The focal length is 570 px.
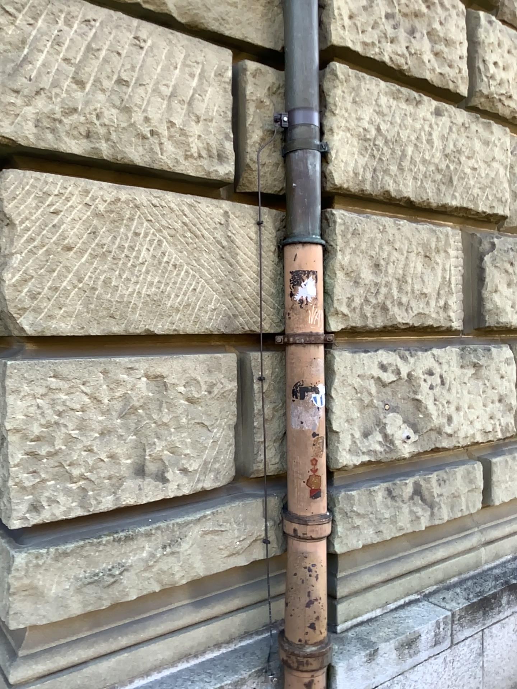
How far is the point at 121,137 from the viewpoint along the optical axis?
5.48 feet

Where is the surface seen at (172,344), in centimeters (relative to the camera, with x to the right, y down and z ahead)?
(-28, 2, 184)

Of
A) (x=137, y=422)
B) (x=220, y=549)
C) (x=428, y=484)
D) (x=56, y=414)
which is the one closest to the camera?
(x=56, y=414)

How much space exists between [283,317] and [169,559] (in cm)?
87

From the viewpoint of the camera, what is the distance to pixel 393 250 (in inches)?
85.8

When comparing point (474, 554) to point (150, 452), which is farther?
point (474, 554)

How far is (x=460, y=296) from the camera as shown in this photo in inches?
99.1

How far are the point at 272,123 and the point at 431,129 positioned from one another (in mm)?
728

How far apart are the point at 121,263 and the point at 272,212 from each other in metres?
0.60

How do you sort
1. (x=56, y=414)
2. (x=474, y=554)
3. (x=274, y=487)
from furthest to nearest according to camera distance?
(x=474, y=554) > (x=274, y=487) > (x=56, y=414)

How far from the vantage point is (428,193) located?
7.60 ft

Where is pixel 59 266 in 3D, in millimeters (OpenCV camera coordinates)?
(-547, -195, 1571)

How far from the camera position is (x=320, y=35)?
1.99 metres

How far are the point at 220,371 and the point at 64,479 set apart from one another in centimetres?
59

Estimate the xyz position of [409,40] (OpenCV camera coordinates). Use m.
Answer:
(0.61, -1.19, 2.28)

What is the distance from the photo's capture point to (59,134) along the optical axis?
1.57 metres

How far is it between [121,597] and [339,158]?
5.24ft

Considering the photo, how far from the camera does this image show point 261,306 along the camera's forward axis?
1.99 metres

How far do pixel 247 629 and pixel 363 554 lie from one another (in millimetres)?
506

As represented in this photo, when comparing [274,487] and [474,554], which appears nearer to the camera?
[274,487]

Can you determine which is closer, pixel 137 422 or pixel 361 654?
pixel 137 422

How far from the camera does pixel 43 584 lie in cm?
152

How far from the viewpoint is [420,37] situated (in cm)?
231
